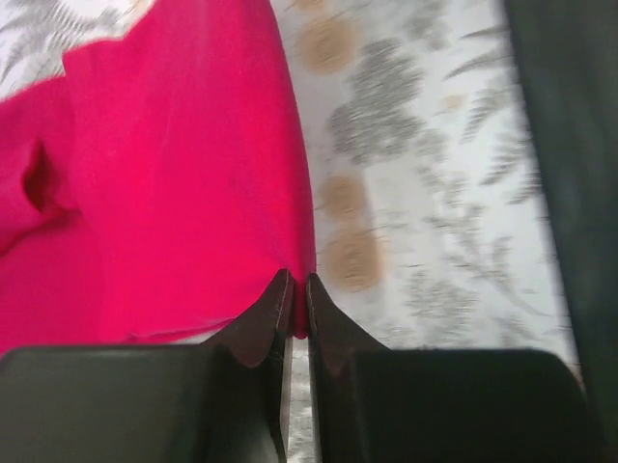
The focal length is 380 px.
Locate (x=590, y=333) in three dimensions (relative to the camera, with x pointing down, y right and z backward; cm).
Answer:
(5.6, 16.4, -21.2)

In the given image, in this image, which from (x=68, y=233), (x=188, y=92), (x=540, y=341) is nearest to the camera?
(x=540, y=341)

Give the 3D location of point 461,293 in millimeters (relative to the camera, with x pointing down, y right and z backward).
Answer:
(35, 96, -228)

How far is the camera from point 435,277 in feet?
0.76

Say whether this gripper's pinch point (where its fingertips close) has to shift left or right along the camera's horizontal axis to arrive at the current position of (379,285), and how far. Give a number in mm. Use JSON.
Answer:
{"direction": "right", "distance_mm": 51}

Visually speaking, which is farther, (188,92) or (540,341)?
(188,92)

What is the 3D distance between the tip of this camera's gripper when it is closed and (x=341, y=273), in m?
0.10

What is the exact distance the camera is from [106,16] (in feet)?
0.97

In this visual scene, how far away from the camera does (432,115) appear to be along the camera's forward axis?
9.40 inches

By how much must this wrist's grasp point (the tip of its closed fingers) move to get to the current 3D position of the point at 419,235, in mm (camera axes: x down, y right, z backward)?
(-17, 75, -86)

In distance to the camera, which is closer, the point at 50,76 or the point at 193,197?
the point at 193,197

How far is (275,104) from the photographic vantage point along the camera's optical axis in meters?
0.23

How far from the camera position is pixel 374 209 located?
0.24 m

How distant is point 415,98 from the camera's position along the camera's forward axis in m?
0.24

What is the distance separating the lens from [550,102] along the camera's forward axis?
22.5 centimetres

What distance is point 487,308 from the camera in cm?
22.4

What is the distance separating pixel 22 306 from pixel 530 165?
376mm

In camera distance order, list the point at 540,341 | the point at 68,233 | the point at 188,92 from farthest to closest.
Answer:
the point at 68,233, the point at 188,92, the point at 540,341

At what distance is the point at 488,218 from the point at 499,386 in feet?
0.72

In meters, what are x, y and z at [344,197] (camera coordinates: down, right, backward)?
(-0.024, 0.028, -0.246)

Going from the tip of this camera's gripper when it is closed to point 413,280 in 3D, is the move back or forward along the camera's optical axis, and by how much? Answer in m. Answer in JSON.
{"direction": "forward", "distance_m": 0.084}

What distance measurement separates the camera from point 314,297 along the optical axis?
0.11 metres

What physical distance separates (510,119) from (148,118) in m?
0.24

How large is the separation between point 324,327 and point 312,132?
187 millimetres

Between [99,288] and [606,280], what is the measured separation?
33.2cm

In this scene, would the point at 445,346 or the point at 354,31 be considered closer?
the point at 445,346

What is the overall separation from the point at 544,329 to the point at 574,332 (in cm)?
1.6
